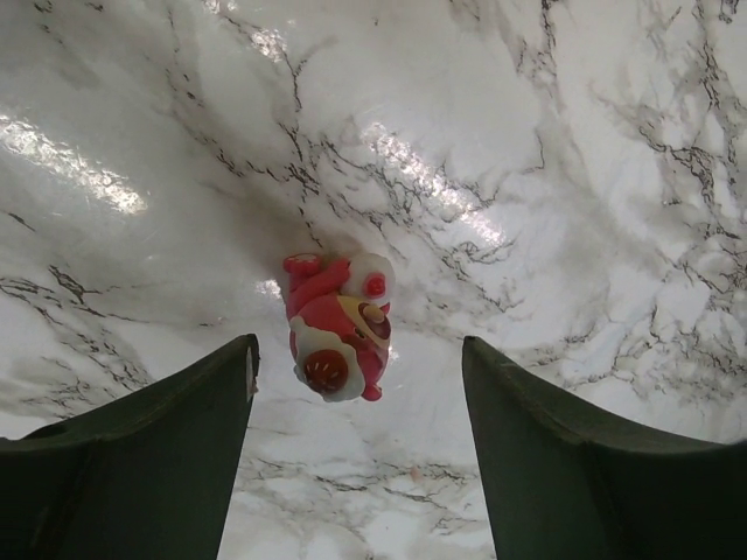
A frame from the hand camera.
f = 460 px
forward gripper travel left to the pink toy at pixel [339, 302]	0.012 m.
